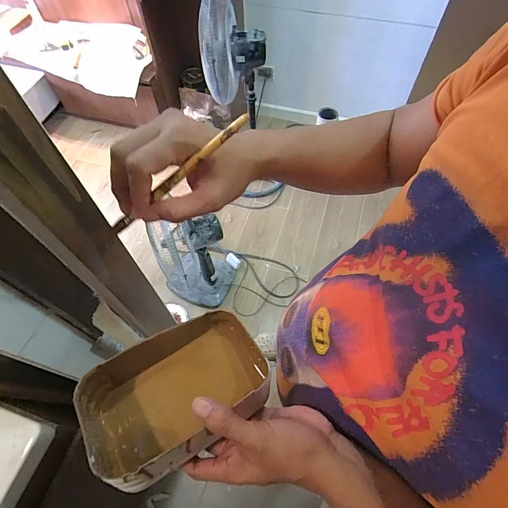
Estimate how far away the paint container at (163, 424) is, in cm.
34.4
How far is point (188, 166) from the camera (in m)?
0.270
